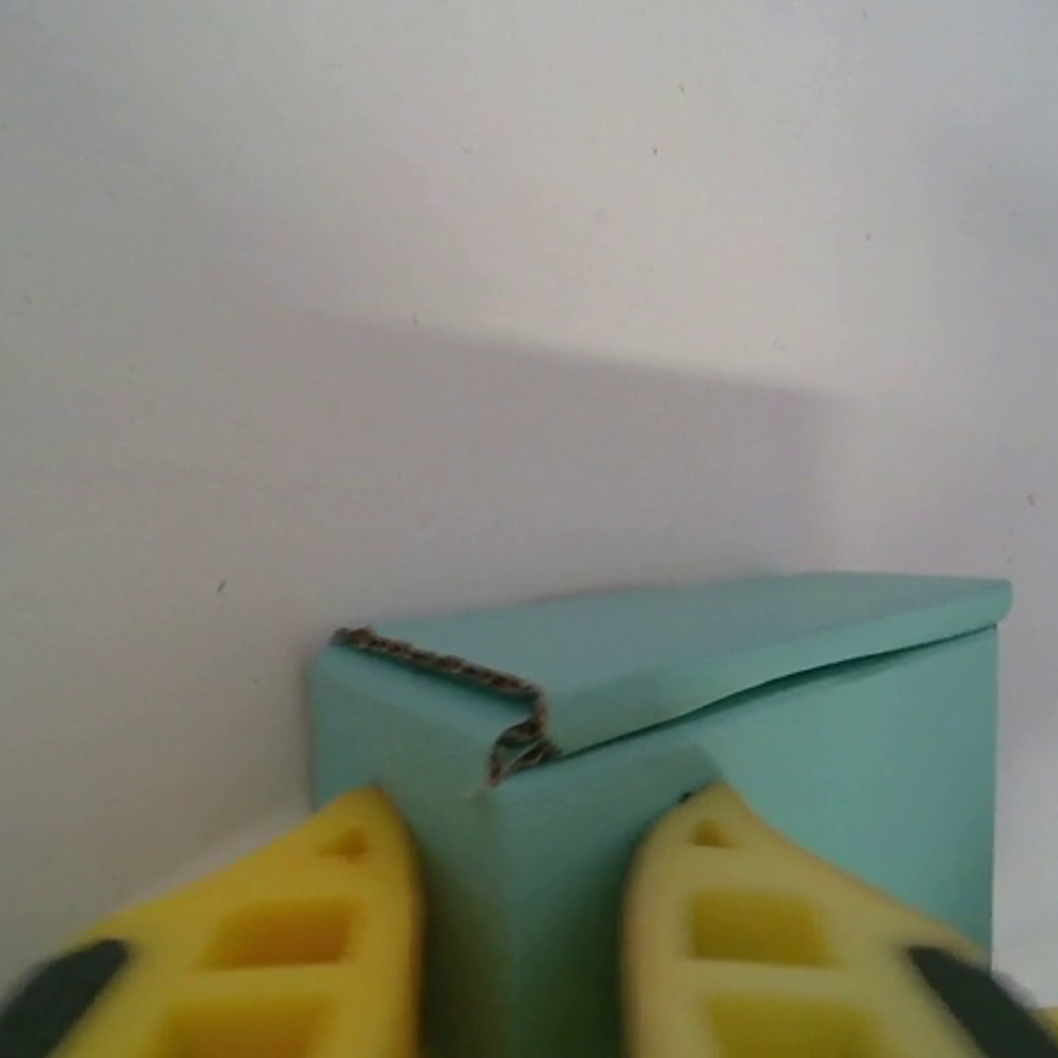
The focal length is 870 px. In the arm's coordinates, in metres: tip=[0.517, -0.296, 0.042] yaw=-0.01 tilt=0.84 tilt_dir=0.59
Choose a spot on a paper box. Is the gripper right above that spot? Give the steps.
Paper box: at (783, 739)
Where the gripper would land: (390, 790)
Error right in the picture ≈ 0.025 m
Error up in the picture ≈ 0.010 m
Picture right, in the arm's axes = (cos(yaw), sin(yaw)) = (cos(-0.01), sin(-0.01)) = (1.000, -0.010)
Picture up, in the arm's axes = (-sin(yaw), cos(yaw)) = (0.010, 1.000)
Move = error right × picture right + error up × picture up = 0.025 × (1.000, -0.010) + 0.010 × (0.010, 1.000) = (0.025, 0.010) m
Goal = tip + move = (0.517, -0.296) + (0.025, 0.010) = (0.542, -0.286) m
Length of the move = √(0.025² + 0.010²) = 0.027 m
Lined up (within 0.02 m)? 0.027 ≥ 0.02, so no
